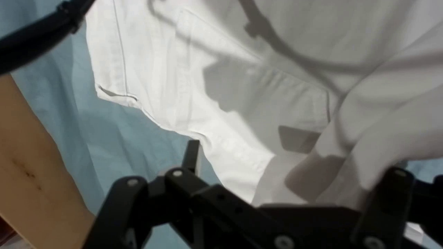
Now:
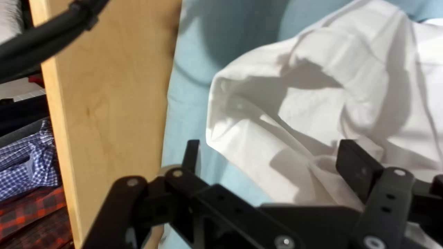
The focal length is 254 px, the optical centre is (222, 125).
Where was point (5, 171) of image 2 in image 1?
out of view
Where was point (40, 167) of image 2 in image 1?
out of view
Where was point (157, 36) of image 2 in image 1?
out of view
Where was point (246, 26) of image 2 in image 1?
out of view
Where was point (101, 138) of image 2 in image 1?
out of view
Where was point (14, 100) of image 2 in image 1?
out of view
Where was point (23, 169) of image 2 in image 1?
out of view
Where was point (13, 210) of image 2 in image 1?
out of view
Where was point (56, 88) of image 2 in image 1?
out of view
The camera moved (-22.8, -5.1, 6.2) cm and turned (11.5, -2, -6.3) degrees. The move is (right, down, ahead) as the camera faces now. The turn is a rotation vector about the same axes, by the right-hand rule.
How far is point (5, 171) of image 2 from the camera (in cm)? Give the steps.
In image 1: out of view, so can't triangulate
Depth ~ 66.2 cm
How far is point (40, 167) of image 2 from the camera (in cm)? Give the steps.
In image 1: out of view, so can't triangulate
Depth ~ 67.6 cm
